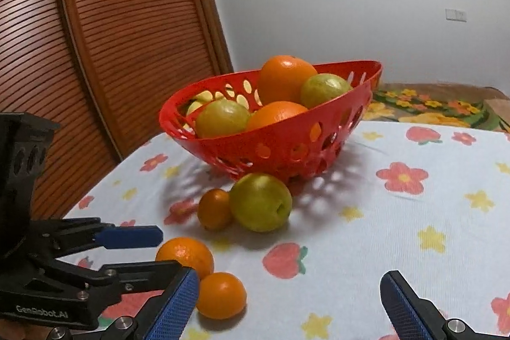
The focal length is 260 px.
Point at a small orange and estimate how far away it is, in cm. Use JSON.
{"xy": [214, 209], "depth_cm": 21.6}
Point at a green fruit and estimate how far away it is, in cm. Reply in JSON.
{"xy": [259, 202], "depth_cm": 19.2}
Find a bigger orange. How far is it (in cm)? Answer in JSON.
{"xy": [184, 255], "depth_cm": 16.3}
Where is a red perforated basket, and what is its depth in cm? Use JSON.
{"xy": [280, 143], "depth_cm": 18.3}
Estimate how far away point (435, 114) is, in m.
0.91
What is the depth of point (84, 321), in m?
0.08
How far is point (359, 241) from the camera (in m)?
0.19
